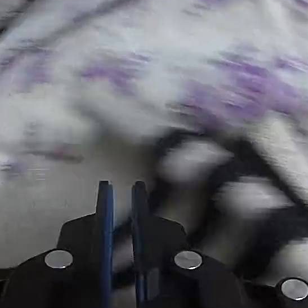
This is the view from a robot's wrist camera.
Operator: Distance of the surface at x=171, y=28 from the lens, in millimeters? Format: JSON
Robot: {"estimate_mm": 200}
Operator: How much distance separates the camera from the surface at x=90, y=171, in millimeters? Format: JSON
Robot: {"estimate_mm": 202}
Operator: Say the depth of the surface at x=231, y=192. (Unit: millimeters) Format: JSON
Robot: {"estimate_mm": 119}
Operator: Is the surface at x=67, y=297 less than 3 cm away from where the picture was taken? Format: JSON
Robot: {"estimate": false}
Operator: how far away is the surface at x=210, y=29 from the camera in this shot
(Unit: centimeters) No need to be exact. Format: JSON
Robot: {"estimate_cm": 19}
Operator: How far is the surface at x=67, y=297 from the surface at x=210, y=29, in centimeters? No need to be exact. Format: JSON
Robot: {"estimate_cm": 16}
